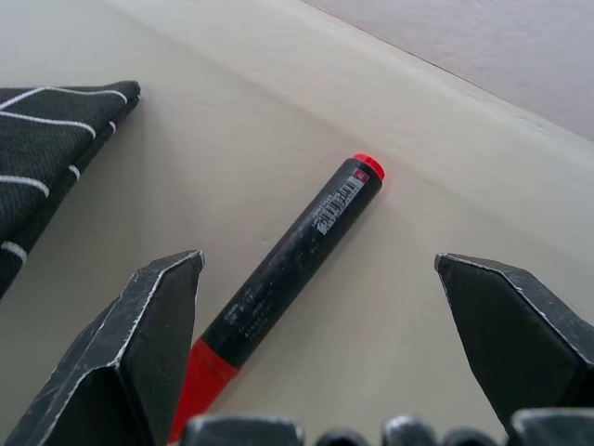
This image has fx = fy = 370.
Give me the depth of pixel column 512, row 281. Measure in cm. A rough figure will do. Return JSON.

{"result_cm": 7}

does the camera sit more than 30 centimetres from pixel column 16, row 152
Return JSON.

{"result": false}

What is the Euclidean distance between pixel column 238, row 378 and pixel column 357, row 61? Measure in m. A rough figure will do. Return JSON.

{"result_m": 0.16}

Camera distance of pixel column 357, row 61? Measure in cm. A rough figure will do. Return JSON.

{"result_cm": 19}

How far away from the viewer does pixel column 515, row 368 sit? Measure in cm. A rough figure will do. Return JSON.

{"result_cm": 7}

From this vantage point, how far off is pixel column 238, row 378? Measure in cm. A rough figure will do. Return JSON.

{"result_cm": 14}

